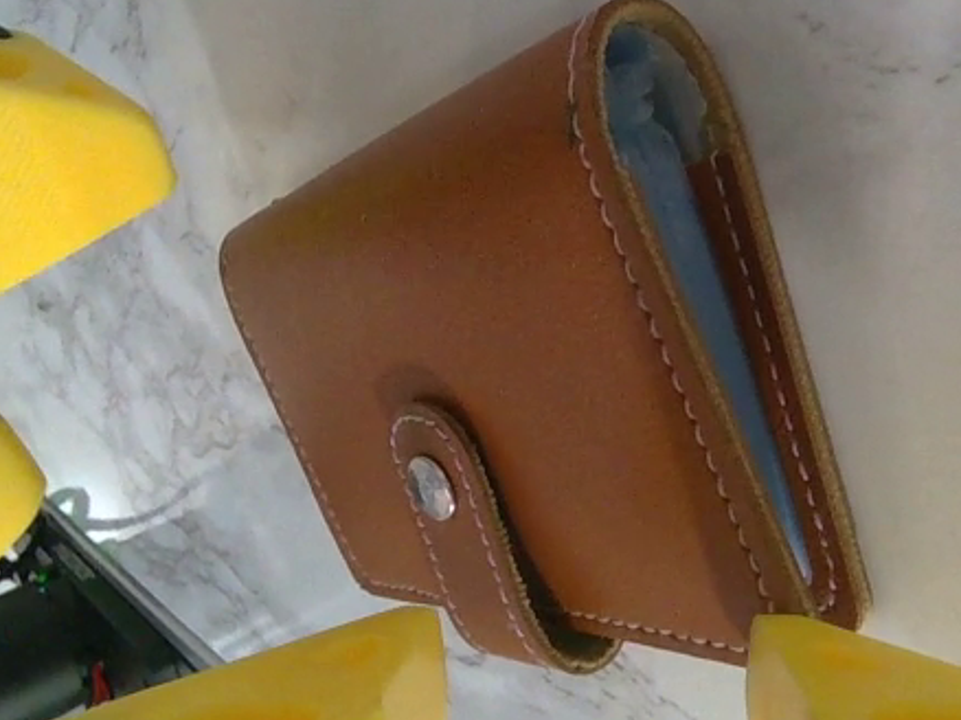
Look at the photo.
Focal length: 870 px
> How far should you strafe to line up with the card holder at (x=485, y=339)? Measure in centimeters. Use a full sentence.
To line the gripper up with the card holder at (x=485, y=339), it needs to move 1.4 centimeters left.
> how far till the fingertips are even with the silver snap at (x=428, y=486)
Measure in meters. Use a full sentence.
Along the gripper's pointing direction, the silver snap at (x=428, y=486) lies ahead of the fingertips by 0.031 meters.
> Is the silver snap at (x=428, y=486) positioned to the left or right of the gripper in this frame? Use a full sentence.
In this image, the silver snap at (x=428, y=486) sits on the gripper's left.
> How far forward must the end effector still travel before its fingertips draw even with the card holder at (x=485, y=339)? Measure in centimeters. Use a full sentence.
The approach depth from the fingertips to the card holder at (x=485, y=339) is about 2.4 centimeters.
